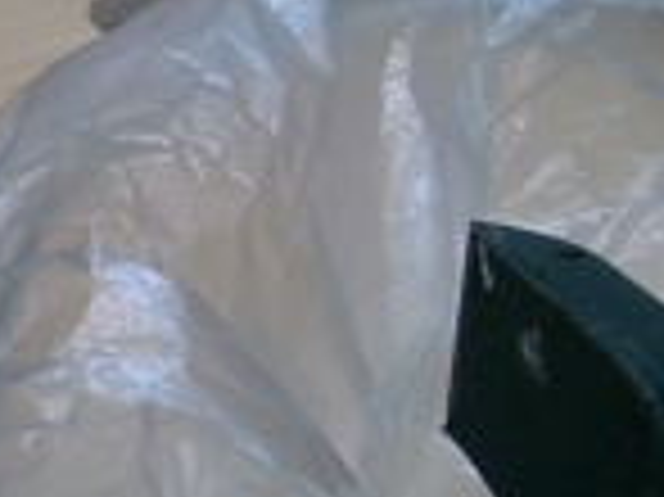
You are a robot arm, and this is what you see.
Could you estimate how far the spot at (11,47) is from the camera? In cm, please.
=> roughly 38.7 cm
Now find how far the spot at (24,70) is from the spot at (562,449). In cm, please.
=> roughly 33.3 cm
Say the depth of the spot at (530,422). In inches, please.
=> roughly 3.7 in
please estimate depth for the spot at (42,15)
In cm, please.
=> roughly 40.9 cm
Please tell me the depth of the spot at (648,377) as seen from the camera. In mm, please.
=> roughly 78 mm
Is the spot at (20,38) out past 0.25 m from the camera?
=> yes
